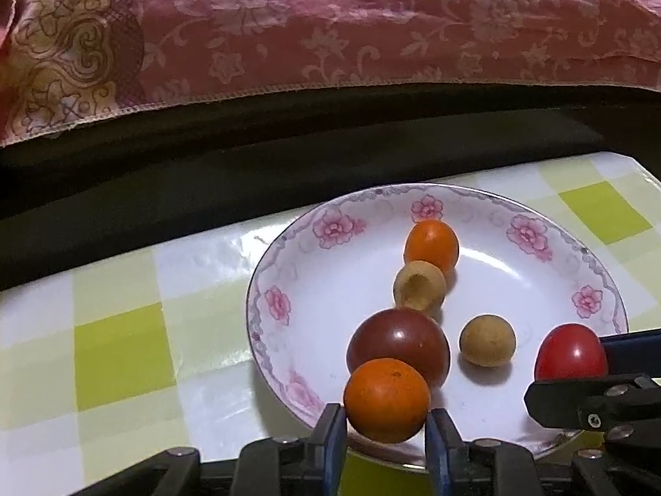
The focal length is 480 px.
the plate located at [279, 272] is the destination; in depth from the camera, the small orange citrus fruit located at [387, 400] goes farther
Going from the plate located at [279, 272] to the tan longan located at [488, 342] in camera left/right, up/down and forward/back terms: 10.1 centimetres to the right, 3.3 centimetres down and 2.2 centimetres back.
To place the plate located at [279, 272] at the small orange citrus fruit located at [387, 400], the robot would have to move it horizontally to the right in the image.
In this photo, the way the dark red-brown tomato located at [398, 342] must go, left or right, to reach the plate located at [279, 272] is left.
